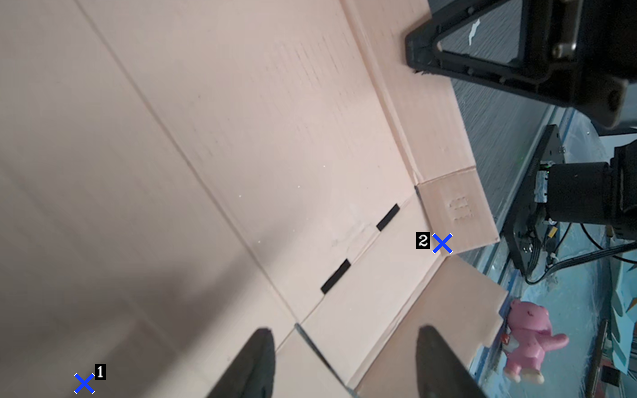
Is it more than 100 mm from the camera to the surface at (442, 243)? Yes
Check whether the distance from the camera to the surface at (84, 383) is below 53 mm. No
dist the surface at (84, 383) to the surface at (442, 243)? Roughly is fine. ~192 mm
